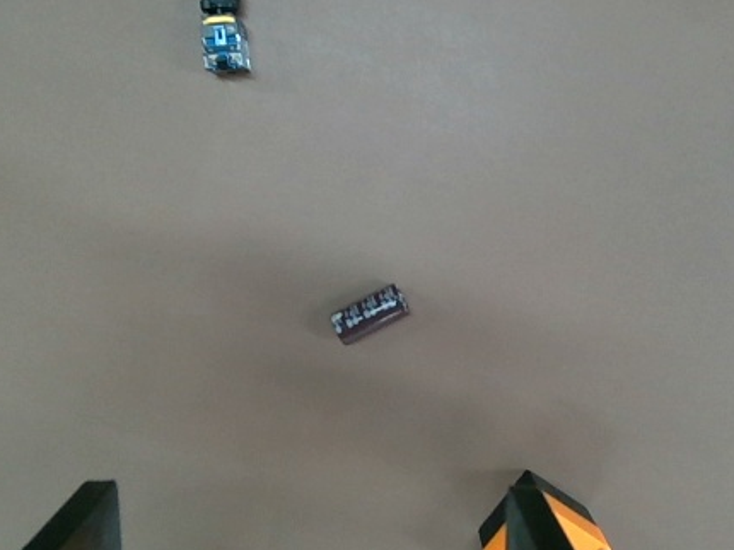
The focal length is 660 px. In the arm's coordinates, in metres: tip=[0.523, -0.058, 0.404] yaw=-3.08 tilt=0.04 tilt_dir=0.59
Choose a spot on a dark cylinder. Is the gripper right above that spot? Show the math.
Dark cylinder: at (369, 315)
Where the gripper would land: (363, 266)
Gap right in the picture ≈ 0.005 m
Gap up in the picture ≈ -0.038 m
Picture right, in the arm's axes = (cos(yaw), sin(yaw)) = (cos(-3.08), sin(-3.08)) = (-0.998, -0.062)
Picture up, in the arm's axes = (-sin(yaw), cos(yaw)) = (0.062, -0.998)
Move = gap right · picture right + gap up · picture up = 0.005 · (-0.998, -0.062) + (-0.038) · (0.062, -0.998) = (-0.007, 0.038) m
New position = tip + move = (0.523, -0.058) + (-0.007, 0.038) = (0.516, -0.020) m
Length of the move = √((-0.007)² + 0.038²) = 0.039 m
Lined up (within 0.02 m)? 0.039 ≥ 0.02, so no
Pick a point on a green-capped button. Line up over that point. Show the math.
Green-capped button: at (217, 14)
Where the gripper would land: (363, 266)
Gap right in the picture ≈ -0.110 m
Gap up in the picture ≈ 0.203 m
Picture right, in the arm's axes = (cos(yaw), sin(yaw)) = (cos(-3.08), sin(-3.08)) = (-0.998, -0.062)
Picture up, in the arm's axes = (-sin(yaw), cos(yaw)) = (0.062, -0.998)
Move = gap right · picture right + gap up · picture up = -0.110 · (-0.998, -0.062) + 0.203 · (0.062, -0.998) = (0.122, -0.196) m
New position = tip + move = (0.523, -0.058) + (0.122, -0.196) = (0.645, -0.254) m
Length of the move = √(0.122² + (-0.196)²) = 0.231 m
Lined up already (within 0.02 m)? 0.231 ≥ 0.02, so no
